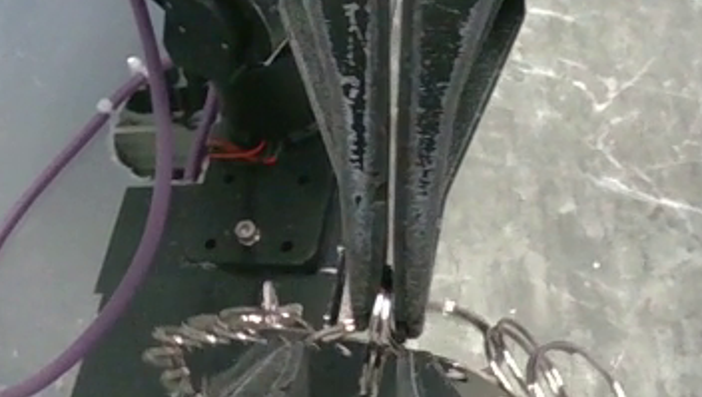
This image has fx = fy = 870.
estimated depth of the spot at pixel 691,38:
18.0 inches.
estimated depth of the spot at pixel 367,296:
5.6 inches.
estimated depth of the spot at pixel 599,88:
17.7 inches.
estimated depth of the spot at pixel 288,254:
16.5 inches.
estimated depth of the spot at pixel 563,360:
14.5 inches.
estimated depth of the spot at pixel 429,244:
5.6 inches.
